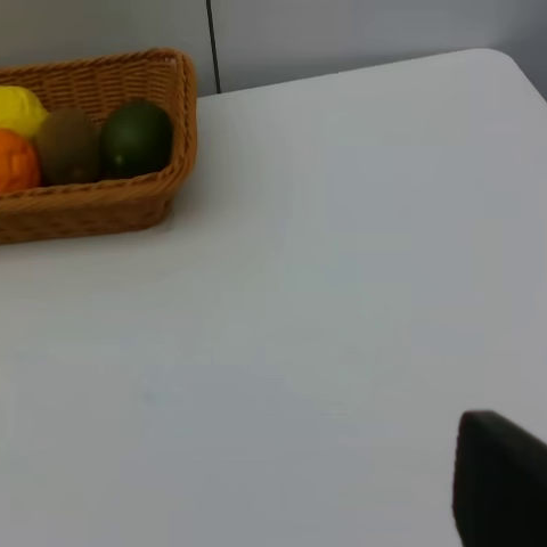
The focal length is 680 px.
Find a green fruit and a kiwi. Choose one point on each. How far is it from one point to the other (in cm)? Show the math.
Green fruit: at (138, 130), depth ≈ 52.7 cm
Kiwi: at (67, 137), depth ≈ 52.4 cm
Offset in the image plane ≈ 5.4 cm
Depth offset = 52.7 - 52.4 = 0.3 cm
Total distance = √(offset in the image plane² + depth offset²) = √(5.4² + 0.3²) = 5.4 cm
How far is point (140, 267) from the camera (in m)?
0.523
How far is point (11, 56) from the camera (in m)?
0.643
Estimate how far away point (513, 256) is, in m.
0.479
